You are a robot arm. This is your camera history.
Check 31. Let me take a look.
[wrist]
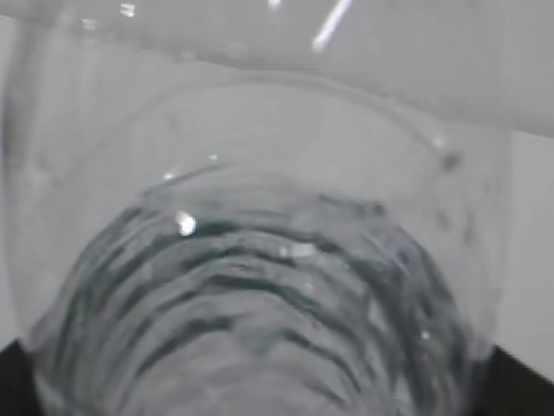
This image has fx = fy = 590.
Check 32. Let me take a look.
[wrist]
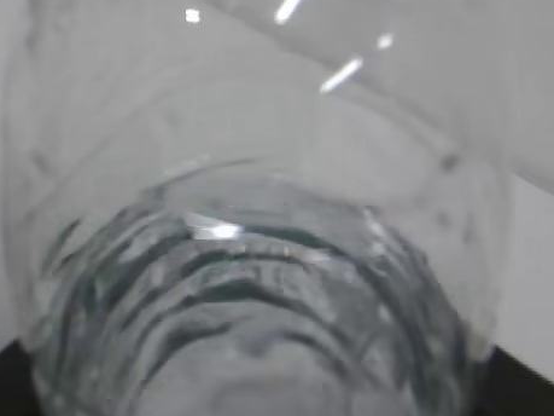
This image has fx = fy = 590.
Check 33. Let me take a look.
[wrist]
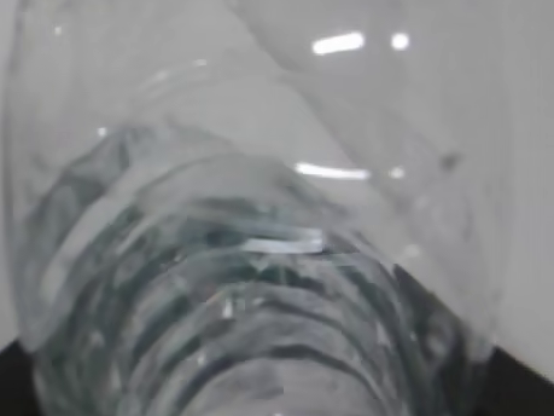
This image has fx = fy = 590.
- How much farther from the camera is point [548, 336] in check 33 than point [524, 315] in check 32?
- 4.4 inches
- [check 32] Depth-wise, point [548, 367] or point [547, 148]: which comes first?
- point [548, 367]
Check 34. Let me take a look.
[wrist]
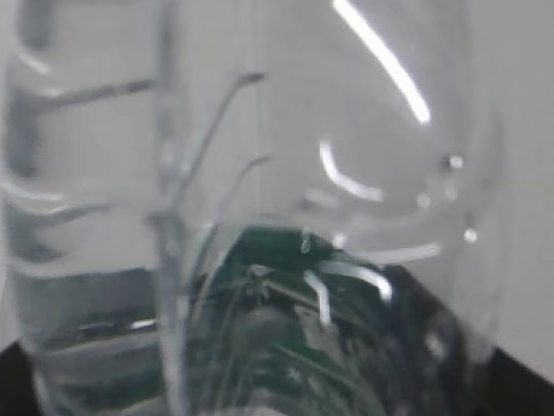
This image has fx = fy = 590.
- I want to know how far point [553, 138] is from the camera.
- approx. 13.2 inches
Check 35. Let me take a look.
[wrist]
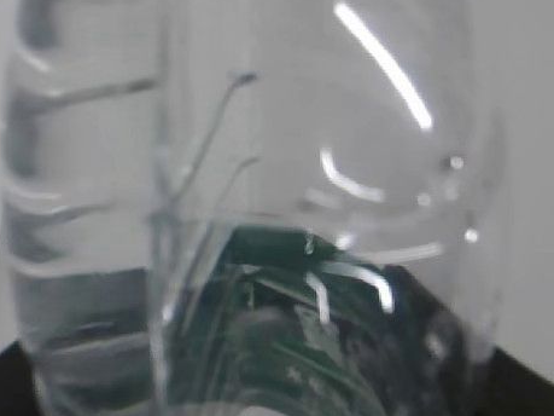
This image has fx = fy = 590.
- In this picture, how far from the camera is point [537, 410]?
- approx. 2.9 inches
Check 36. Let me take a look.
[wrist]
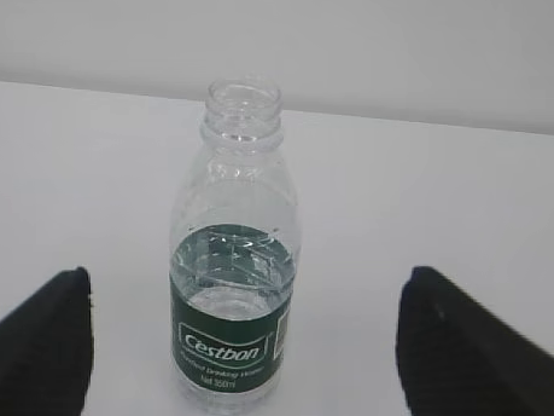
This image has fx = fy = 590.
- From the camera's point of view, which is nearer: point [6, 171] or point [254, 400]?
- point [254, 400]
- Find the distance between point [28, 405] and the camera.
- approx. 3.5 inches
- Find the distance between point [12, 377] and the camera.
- approx. 3.3 inches
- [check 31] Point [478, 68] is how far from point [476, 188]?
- approx. 3.9 inches
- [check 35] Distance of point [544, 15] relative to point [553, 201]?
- approx. 4.0 inches
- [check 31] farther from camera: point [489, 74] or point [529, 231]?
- point [489, 74]
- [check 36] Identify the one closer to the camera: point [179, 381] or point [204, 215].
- point [204, 215]
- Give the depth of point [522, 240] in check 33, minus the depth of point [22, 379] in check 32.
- 15.5 inches
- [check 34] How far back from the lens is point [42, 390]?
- approx. 3.1 inches
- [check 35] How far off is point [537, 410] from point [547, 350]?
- approx. 11.9 inches
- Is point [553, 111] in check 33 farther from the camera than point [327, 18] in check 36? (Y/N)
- N
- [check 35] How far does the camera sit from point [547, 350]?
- approx. 13.6 inches
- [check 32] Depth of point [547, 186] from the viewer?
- approx. 19.2 inches
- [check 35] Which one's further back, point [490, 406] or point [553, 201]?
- point [553, 201]
